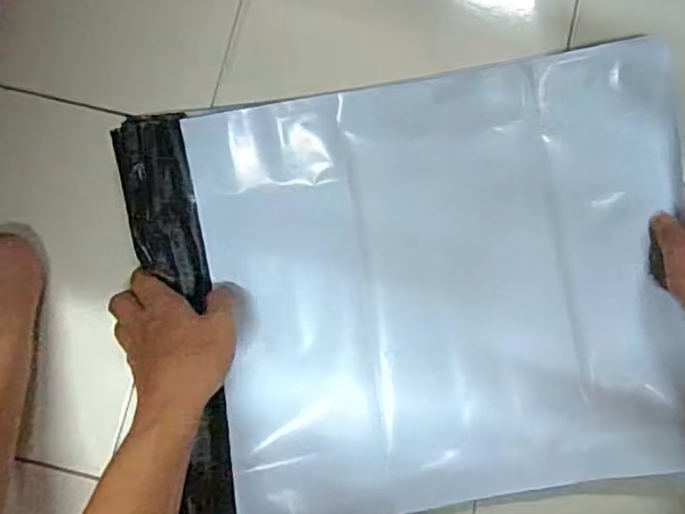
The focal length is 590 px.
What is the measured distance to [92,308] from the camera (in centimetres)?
54.3

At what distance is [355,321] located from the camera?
0.496 m

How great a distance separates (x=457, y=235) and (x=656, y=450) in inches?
8.70

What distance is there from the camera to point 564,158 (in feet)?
1.563

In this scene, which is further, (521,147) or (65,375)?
(65,375)

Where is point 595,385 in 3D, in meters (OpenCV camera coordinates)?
(0.203, 0.100, 0.465)

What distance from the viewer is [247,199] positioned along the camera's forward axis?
1.633ft

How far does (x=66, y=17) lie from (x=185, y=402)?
445mm

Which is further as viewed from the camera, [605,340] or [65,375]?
[65,375]

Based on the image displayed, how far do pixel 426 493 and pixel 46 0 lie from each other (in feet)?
1.927

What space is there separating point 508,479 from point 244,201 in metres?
0.306

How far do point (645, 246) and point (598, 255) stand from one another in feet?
0.123

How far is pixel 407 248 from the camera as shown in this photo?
1.619 ft

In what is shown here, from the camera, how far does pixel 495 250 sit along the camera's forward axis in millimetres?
487

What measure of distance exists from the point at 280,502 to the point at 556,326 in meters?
0.256

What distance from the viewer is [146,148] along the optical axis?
0.477m

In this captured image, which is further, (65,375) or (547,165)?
(65,375)

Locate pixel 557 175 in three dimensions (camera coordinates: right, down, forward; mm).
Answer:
(183, -70, 479)

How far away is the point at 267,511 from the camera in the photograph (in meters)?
0.478

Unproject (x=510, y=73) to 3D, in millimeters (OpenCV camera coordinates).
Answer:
(146, -158, 480)

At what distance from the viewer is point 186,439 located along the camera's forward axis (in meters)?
0.393
